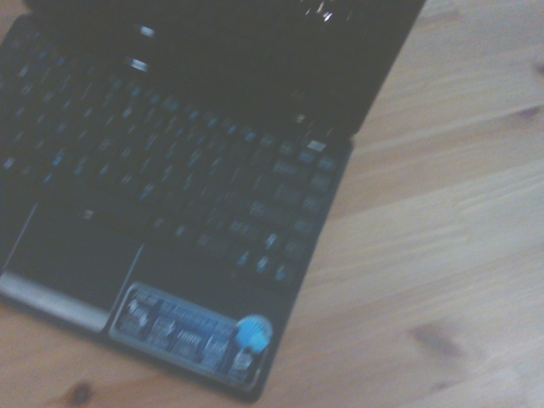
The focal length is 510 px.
Say whether point <342, 290> sits closer to the lens than point <533, 68> does. (Y/N)
Y
what is distance of the blurred keyboard at <170, 169> to the camera
I'd estimate 398 millimetres.
Please tell me the depth of point <35, 369> as seen from the camera.
About 364 millimetres.
Seen from the camera, which is farther off, point <398, 154> or point <37, 354>?
Point <398, 154>, I'd say.
Estimate how far from the lens the blue-and-white sticker at <251, 335> is.
Around 366 millimetres.
please estimate depth for point <253, 240>
Roughly 384 millimetres.
Could you estimate how far point <300, 298> is from the camera?
The depth is 387 millimetres.
